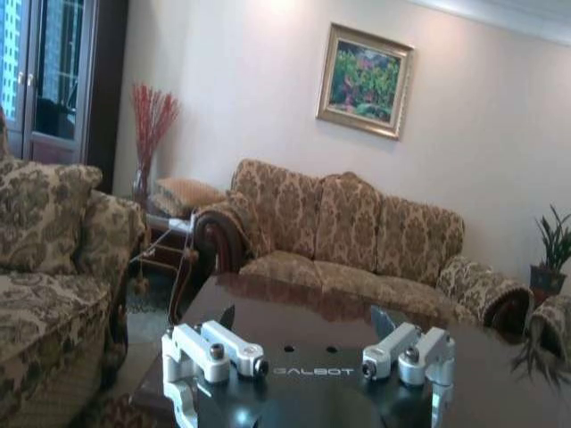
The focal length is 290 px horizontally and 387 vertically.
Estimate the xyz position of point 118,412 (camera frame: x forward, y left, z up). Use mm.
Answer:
(1301, 770, -670)

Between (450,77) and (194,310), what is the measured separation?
9.300 ft

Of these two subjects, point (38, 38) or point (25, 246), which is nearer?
point (25, 246)

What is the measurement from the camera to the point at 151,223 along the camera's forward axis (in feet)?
6.518

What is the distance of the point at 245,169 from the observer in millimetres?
2445

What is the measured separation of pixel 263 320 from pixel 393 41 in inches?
96.03

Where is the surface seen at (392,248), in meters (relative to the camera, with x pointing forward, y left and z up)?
(2.456, -0.880, -0.209)

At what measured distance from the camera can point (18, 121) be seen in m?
2.279

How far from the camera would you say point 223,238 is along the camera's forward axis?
6.101 ft

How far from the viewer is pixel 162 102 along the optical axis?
2.647 meters

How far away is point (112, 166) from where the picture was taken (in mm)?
2678

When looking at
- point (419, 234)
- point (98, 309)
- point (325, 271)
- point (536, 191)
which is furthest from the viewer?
point (536, 191)

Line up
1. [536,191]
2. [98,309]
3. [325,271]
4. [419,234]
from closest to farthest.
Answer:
[98,309] → [325,271] → [419,234] → [536,191]

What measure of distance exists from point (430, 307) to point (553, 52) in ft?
7.983

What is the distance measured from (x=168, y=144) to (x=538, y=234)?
3674 millimetres

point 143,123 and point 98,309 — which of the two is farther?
point 143,123

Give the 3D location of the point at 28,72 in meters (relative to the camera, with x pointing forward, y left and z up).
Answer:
(2.257, 2.028, 0.833)

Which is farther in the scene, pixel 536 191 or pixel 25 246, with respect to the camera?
pixel 536 191

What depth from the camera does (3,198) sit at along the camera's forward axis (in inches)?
45.05

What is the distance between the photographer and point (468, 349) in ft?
4.001

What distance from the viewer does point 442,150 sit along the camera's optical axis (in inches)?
109.69

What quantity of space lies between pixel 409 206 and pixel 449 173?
0.628 meters

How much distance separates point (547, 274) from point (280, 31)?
2.967 m
